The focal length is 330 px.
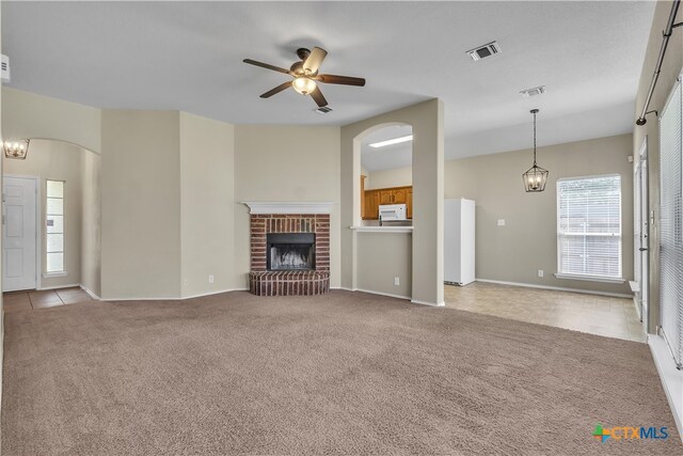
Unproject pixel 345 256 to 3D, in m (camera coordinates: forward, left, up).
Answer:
(5.81, -0.07, -0.51)

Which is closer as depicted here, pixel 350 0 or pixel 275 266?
pixel 350 0

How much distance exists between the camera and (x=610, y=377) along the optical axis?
245 cm

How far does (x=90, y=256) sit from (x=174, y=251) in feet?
6.19

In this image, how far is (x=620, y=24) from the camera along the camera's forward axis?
286cm

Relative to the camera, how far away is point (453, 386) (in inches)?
91.4

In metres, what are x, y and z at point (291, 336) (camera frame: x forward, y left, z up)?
(3.32, 0.50, -1.10)

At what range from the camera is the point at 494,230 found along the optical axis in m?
6.64

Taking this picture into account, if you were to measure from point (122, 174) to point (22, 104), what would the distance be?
1.33m

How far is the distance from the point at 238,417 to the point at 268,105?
13.4ft

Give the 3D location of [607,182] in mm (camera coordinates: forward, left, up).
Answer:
(5441, -4429, 763)

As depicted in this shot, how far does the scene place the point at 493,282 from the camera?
260 inches

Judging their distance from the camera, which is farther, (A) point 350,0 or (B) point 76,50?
(B) point 76,50

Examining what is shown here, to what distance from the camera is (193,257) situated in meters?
5.19

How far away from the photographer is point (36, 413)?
1984 mm

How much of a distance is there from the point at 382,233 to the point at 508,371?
3069mm

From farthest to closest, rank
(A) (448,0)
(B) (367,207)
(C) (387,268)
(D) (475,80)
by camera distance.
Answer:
(B) (367,207), (C) (387,268), (D) (475,80), (A) (448,0)

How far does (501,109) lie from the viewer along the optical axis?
16.1 ft

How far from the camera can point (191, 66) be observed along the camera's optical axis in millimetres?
3623

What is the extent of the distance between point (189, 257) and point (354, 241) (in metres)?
2.69

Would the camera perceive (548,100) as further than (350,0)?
Yes

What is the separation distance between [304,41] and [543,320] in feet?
13.4

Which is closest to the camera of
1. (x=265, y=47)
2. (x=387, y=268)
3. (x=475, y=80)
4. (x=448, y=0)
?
(x=448, y=0)
